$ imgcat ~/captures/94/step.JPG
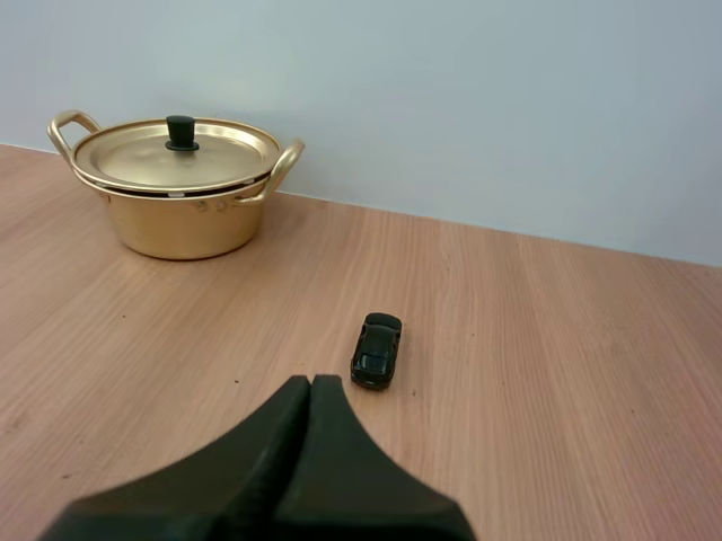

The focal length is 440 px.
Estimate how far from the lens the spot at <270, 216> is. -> 451mm.
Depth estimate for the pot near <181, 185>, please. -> 322mm.
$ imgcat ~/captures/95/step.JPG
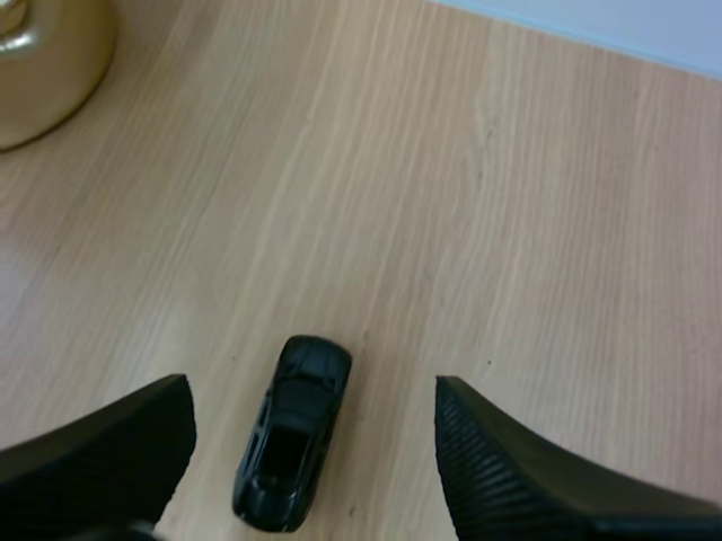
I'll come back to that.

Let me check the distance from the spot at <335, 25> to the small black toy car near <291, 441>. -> 204mm.
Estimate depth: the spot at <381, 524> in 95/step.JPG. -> 164mm.
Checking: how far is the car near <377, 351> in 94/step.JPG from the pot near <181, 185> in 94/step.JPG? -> 189mm.
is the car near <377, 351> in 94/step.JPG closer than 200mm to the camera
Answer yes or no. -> No.
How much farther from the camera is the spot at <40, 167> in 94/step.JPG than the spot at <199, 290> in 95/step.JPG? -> 302mm.
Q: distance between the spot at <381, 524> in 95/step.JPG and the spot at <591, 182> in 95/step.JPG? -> 181mm.
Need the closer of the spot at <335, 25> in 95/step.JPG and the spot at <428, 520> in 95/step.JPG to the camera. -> The spot at <428, 520> in 95/step.JPG.
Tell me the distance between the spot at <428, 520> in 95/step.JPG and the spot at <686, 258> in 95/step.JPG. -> 168mm.
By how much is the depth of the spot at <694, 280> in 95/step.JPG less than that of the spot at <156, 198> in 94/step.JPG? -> 115mm.
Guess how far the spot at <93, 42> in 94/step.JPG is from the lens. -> 436mm.
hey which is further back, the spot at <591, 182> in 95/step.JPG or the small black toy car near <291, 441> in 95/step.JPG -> The spot at <591, 182> in 95/step.JPG.
